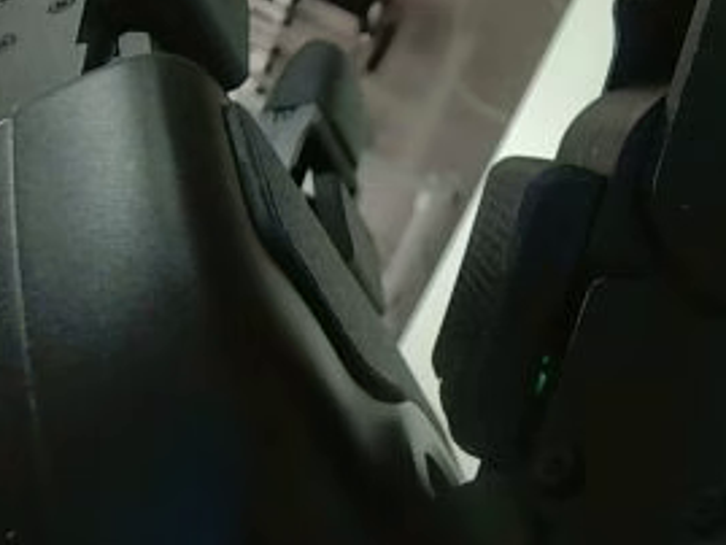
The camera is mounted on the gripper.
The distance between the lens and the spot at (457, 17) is 2.74 m.
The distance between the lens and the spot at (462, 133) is 2.40 m.
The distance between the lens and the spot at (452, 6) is 2.81 m.
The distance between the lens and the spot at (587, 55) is 0.54 m.
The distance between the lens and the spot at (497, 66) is 2.31 m.
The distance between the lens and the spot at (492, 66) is 2.35 m.
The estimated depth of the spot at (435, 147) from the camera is 2.56 m.
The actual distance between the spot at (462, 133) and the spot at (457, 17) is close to 0.57 m.
